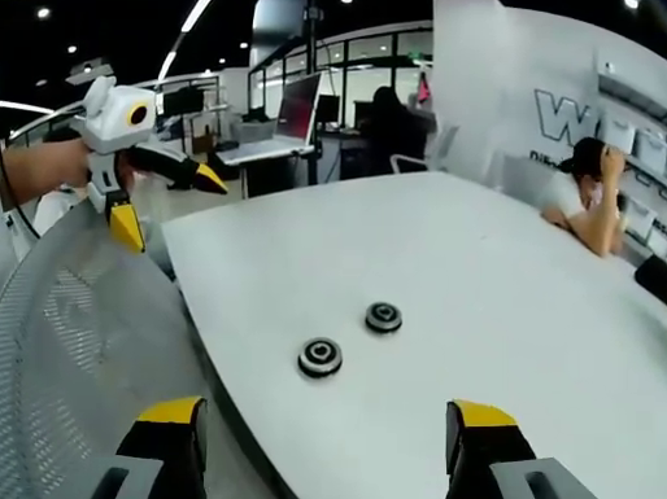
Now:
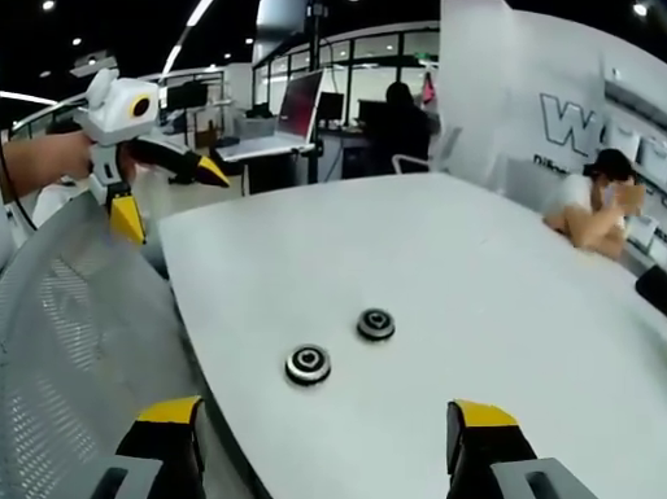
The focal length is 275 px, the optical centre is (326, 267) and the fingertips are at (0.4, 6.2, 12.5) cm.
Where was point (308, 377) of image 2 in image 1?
[320, 369]
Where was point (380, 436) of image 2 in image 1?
[392, 425]
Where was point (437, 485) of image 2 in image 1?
[439, 481]
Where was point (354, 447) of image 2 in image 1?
[368, 437]
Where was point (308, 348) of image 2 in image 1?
[320, 341]
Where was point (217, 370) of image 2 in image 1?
[229, 366]
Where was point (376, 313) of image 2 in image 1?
[384, 306]
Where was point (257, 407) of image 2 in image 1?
[271, 401]
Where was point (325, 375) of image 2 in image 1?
[336, 367]
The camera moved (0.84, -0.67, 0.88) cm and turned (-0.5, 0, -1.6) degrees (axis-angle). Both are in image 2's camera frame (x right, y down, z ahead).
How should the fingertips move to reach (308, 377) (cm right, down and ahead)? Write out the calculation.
In image 1: (320, 369)
Lens distortion: too large to triangulate
Depth by eye ≈ 23.4 cm
Right of the camera ≈ -1.7 cm
Down from the camera ≈ 10.0 cm
From the fingertips = (right, down, depth) − fingertips = (-1.7, 10.0, 23.4) − (0.4, 6.2, 12.5) = (-2.1, 3.8, 10.9) cm
Would the fingertips close on that exact spot? no
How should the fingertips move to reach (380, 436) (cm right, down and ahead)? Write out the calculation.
In image 1: (392, 425)
Lens distortion: too large to triangulate
Depth by eye ≈ 20.2 cm
Right of the camera ≈ 4.7 cm
Down from the camera ≈ 14.6 cm
From the fingertips = (right, down, depth) − fingertips = (4.7, 14.6, 20.2) − (0.4, 6.2, 12.5) = (4.3, 8.4, 7.7) cm
Would the fingertips close on that exact spot? no
